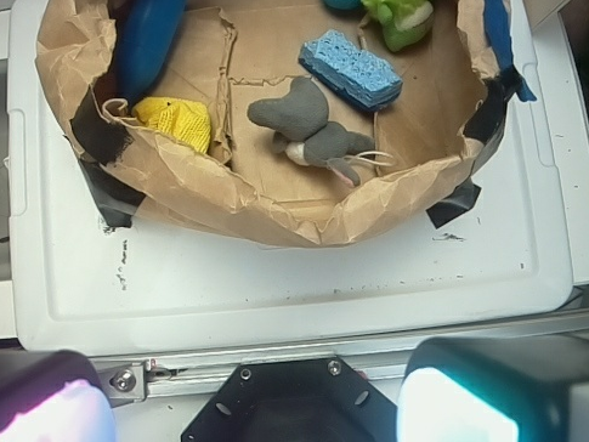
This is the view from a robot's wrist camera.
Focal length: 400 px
How far off is the surface at (x=556, y=29) from the white board @ (x=296, y=289) in cm? A rough figure will do. Write numbers in words.
Answer: Twenty-eight centimetres.
which is deeper the surface at (x=479, y=29) or the surface at (x=491, y=216)
Answer: The surface at (x=491, y=216).
What's the range from the camera to the white board @ (x=296, y=289) in cm? A rough figure will do. Write numbers in words.
Answer: Twenty-eight centimetres.
